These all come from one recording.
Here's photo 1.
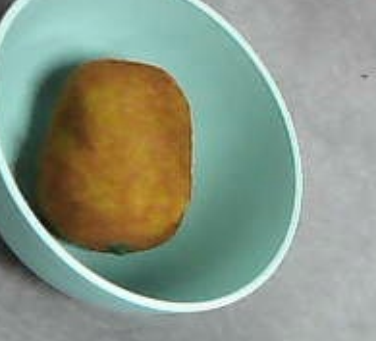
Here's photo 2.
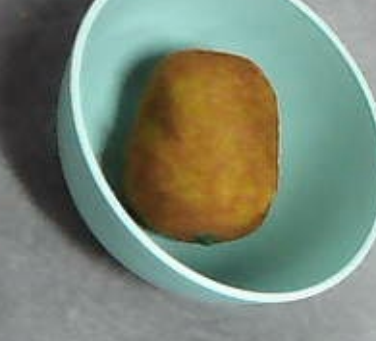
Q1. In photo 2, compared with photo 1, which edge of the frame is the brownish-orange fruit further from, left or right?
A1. left

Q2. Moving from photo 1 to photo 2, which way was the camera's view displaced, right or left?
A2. left

